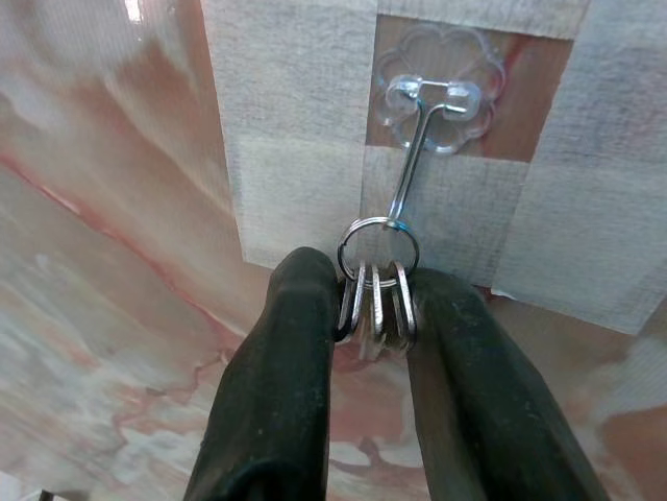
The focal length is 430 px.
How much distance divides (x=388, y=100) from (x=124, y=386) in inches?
8.96

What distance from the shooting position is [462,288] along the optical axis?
0.093 meters

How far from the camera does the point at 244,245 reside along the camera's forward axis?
0.124 meters

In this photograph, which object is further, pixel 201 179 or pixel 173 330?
pixel 173 330

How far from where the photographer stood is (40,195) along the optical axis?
0.448ft

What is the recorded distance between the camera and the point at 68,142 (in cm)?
11.7

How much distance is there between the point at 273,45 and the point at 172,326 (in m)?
0.126

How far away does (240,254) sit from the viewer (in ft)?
0.419

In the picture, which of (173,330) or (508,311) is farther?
(173,330)

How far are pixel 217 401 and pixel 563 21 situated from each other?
8.1 centimetres

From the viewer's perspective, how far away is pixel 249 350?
6.7cm

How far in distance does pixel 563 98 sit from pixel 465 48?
0.064 feet

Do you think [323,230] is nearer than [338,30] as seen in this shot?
No

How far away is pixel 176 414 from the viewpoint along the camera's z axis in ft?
0.795

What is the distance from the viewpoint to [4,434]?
44.0 cm

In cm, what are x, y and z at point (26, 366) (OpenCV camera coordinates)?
(-19.6, 7.4, 26.4)

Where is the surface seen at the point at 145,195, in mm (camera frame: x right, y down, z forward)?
(-56, -15, 122)
